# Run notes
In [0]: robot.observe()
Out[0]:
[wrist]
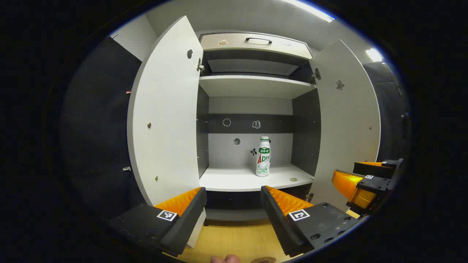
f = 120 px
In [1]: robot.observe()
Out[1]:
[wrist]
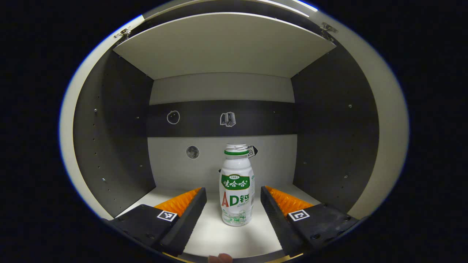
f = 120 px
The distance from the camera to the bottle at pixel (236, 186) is 0.16 metres.
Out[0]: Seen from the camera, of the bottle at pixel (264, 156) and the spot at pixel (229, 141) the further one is the spot at pixel (229, 141).
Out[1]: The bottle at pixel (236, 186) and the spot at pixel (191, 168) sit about 0.21 metres from each other.
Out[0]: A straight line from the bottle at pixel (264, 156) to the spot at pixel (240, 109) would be 0.32 metres long.
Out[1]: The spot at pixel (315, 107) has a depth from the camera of 0.25 metres.
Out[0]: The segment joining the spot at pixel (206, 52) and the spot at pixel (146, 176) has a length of 0.53 metres.
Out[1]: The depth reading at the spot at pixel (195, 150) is 0.32 metres.
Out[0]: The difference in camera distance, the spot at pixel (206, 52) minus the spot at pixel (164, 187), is 0.21 metres.
